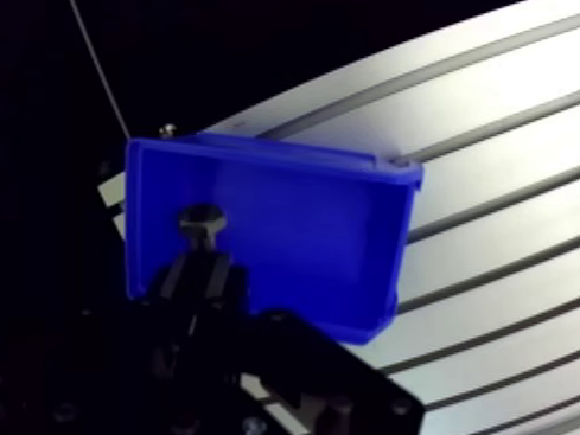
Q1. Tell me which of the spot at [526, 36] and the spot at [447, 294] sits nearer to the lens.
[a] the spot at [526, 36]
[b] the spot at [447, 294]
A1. a

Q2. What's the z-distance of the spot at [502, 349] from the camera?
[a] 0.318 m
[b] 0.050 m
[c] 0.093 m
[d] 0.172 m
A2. a

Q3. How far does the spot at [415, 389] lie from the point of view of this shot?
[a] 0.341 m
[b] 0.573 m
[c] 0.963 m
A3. a

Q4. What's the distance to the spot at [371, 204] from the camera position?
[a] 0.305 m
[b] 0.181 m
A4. a

